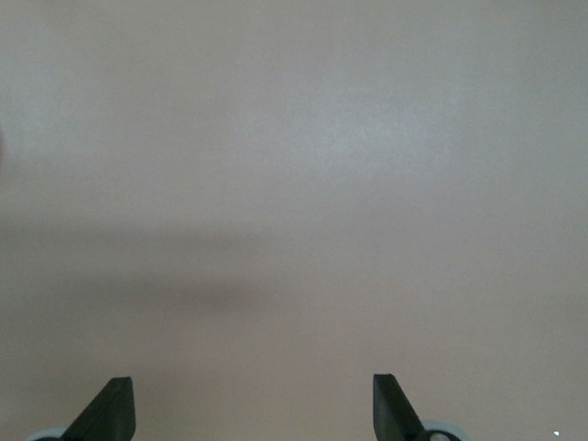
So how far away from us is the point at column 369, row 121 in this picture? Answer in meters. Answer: 0.606 meters
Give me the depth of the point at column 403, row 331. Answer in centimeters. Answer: 64.7 centimeters
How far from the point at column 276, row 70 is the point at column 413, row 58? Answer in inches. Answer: 7.8 inches
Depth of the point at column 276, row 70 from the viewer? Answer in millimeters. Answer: 595 millimeters
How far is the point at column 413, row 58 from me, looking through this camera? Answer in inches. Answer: 23.5 inches
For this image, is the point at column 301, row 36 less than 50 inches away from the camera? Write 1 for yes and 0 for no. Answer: 1
